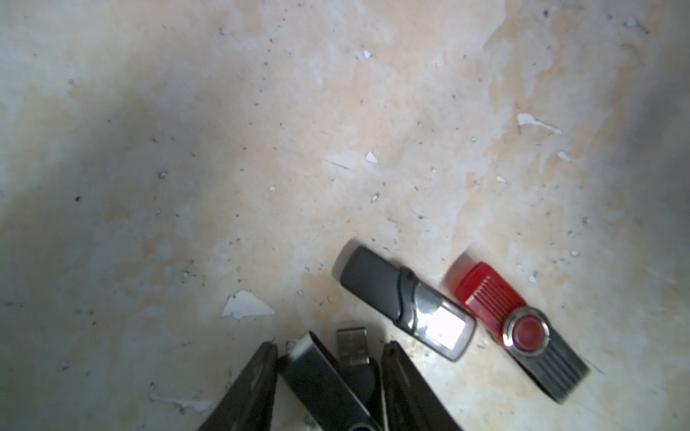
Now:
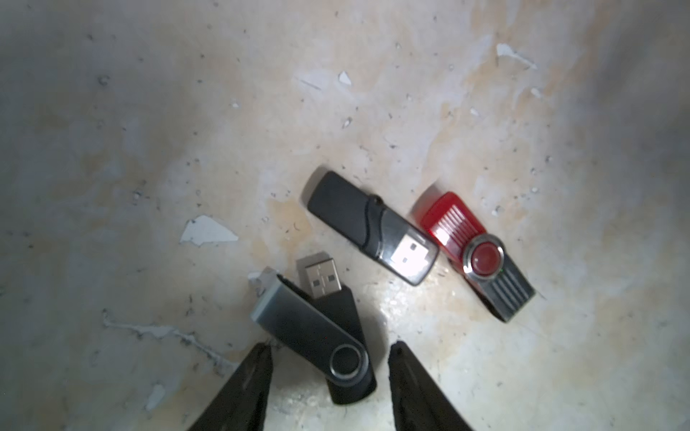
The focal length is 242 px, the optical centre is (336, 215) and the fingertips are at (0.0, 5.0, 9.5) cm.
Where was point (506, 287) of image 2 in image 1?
[555, 364]
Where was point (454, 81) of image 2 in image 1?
[478, 151]
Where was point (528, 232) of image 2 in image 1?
[572, 298]
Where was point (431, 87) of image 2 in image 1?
[455, 159]
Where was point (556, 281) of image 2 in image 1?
[613, 352]
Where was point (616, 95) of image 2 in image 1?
[653, 153]
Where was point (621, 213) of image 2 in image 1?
[680, 274]
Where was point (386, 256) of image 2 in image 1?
[421, 331]
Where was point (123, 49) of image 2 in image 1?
[179, 148]
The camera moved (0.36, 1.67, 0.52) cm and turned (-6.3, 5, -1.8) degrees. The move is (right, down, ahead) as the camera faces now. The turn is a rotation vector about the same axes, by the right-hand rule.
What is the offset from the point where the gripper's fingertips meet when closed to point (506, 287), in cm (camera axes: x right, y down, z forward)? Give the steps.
Same point in image 1: (555, 364)
Lens distortion: small, but non-square pixels can throw off triangulation
Depth ≈ 9.6 cm
Right of the camera ≈ 6.8 cm
Down from the camera ≈ 2.7 cm
From the fingertips = (right, down, depth) − fingertips = (6.8, 2.7, 9.6) − (0.0, 5.0, 9.5) = (6.8, -2.3, 0.1) cm
Would the fingertips close on that exact spot? no
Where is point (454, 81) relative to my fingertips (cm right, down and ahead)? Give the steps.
Same point in image 1: (478, 151)
Lens distortion: small
With the camera's turn undone = (478, 151) rotated by (6.3, -5, 1.8) degrees = (457, 129)
Shift in y = 129 − 81 = 48 px
Pixels from centre = 129 − 215 = -86 px
Depth = (focal length × move down − pixels from centre × move ahead) / shift = (242 × 1.67 − (-86) × 0.52) / 48 = (404.14 − (-44.72)) / 48 = 448.86 / 48 = 9.4 cm
Right of the camera ≈ 4.6 cm
Down from the camera ≈ -4.9 cm
From the fingertips = (right, down, depth) − fingertips = (4.6, -4.9, 9.4) − (0.0, 5.0, 9.5) = (4.6, -9.9, -0.1) cm
Would the fingertips close on that exact spot? no
